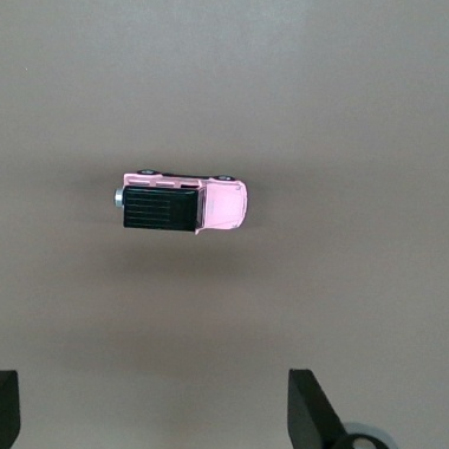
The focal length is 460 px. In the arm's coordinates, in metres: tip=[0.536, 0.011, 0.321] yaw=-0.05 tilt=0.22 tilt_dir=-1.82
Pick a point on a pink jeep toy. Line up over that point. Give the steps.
Pink jeep toy: pixel (164, 201)
Spot straight below the gripper: (183, 190)
Error right in the picture ≈ -0.018 m
Error up in the picture ≈ -0.010 m
Picture right, in the arm's axes = (cos(yaw), sin(yaw)) = (cos(-0.05), sin(-0.05)) = (0.999, -0.050)
Picture up, in the arm's axes = (-sin(yaw), cos(yaw)) = (0.050, 0.999)
Move = error right × picture right + error up × picture up = -0.018 × (0.999, -0.050) + (-0.010) × (0.050, 0.999) = (-0.018, -0.009) m
Goal = tip + move = (0.536, 0.011) + (-0.018, -0.009) = (0.518, 0.002) m
Length of the move = √((-0.018)² + (-0.009)²) = 0.02012 m
Lined up before moving (within 0.02 m)? 0.02012 ≥ 0.02, so no
